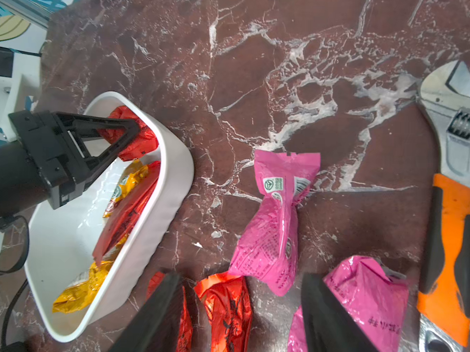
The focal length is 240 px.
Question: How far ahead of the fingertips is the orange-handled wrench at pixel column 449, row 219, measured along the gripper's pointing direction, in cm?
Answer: 7 cm in the pointing direction.

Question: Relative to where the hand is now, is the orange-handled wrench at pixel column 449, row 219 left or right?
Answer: Right!

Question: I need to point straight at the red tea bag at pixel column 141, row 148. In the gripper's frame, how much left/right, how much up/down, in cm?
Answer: To line the gripper up with the red tea bag at pixel column 141, row 148 in its own frame, it should move 11 cm to the left and 3 cm down.

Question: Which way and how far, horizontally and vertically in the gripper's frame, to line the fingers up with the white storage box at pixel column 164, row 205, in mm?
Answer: The sideways and vertical offset from the gripper's axis to the white storage box at pixel column 164, row 205 is 80 mm to the left and 70 mm down.

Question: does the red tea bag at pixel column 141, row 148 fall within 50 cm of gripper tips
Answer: yes

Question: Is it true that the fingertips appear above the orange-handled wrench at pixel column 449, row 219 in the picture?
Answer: No.

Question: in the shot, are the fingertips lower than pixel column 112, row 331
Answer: No.

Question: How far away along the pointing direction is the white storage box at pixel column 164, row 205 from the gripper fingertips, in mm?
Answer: About 133 mm along the axis.

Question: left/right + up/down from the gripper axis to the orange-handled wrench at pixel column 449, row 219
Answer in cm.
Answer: Shift 15 cm to the right and 3 cm down.

